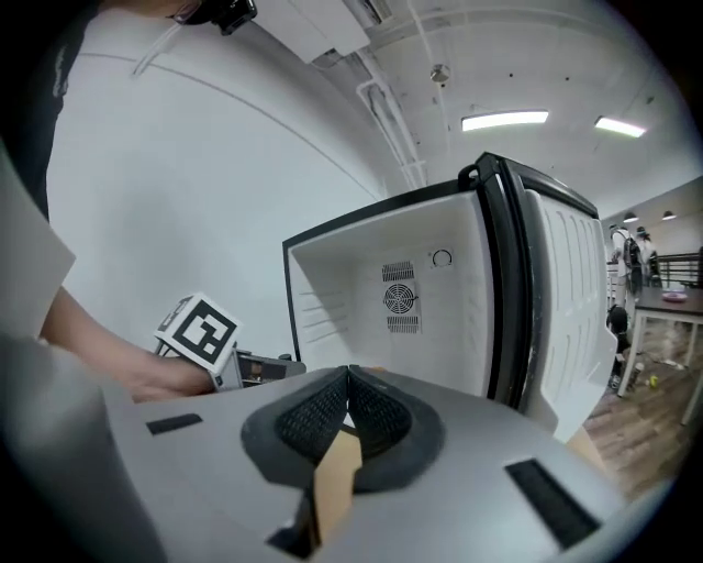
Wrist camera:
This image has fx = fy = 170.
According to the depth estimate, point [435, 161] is 2.615 m from the camera.
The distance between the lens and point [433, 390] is 0.072 m.
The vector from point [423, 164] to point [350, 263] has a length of 2.327 m.
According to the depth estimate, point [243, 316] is 0.530 m from the camera.
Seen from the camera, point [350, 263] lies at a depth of 0.498 m.
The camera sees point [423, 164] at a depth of 1.899 m.
